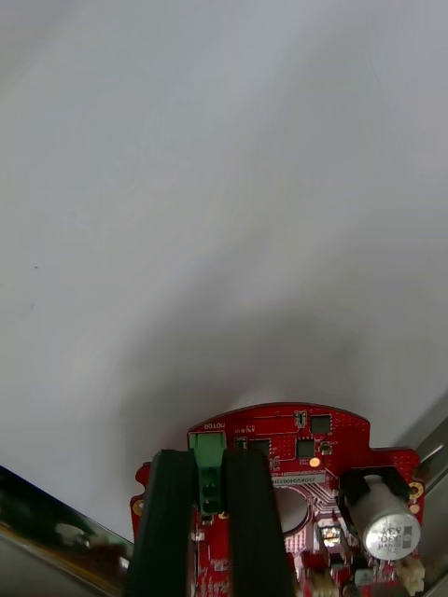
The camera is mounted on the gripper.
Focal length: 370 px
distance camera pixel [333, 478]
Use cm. 11.6 cm
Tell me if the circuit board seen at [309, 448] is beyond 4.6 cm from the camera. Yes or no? Yes
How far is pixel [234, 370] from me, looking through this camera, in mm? 125 mm
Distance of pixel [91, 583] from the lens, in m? 0.125 m
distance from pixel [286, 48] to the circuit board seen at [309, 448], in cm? 12.0 cm
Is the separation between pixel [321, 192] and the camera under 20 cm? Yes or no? Yes
